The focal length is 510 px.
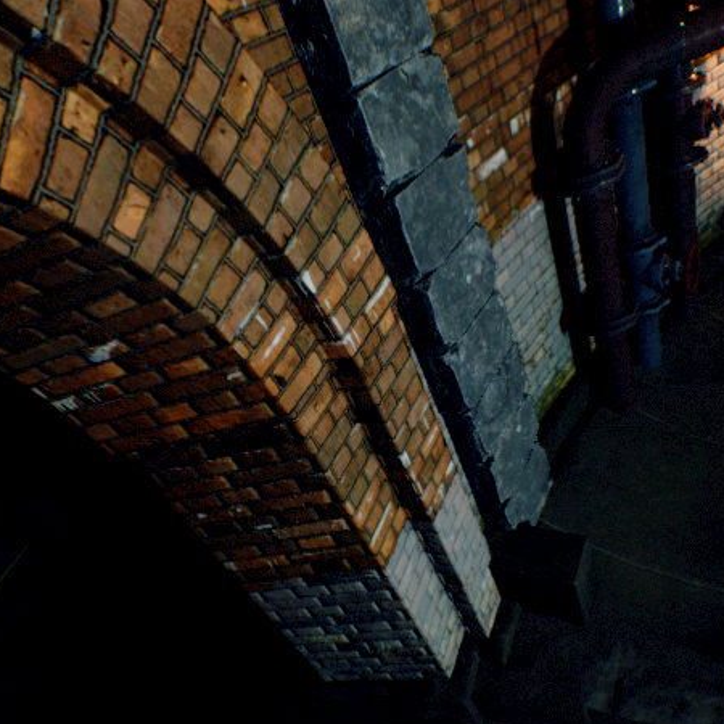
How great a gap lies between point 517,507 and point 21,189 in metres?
2.95

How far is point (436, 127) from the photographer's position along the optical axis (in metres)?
2.37

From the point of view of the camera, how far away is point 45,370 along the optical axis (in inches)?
70.9

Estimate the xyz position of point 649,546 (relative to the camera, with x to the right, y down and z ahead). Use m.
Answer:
(1.88, 1.22, 3.30)

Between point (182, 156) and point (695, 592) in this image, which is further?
point (695, 592)

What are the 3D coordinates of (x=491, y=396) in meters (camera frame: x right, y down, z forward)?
(0.71, 0.21, 2.85)

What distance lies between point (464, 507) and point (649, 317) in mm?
2435

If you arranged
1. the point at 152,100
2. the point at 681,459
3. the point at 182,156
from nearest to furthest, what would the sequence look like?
the point at 152,100 < the point at 182,156 < the point at 681,459

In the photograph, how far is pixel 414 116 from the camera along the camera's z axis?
223 cm

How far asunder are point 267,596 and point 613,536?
2.31m

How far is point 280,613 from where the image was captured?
2.73 m

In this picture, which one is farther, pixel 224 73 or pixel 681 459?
pixel 681 459

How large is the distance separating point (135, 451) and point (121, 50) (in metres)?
1.44

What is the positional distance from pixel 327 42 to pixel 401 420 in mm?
1437

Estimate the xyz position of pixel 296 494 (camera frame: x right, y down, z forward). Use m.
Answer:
(-0.28, 0.58, 2.16)

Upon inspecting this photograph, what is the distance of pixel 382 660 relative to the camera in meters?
2.87

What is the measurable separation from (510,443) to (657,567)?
4.18ft

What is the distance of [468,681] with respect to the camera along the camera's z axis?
2.81 metres

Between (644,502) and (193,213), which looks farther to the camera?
(644,502)

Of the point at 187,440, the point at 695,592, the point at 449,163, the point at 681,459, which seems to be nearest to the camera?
the point at 187,440

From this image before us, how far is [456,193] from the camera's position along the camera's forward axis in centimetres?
251

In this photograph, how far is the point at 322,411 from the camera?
6.74 ft

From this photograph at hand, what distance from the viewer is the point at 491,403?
2854 mm
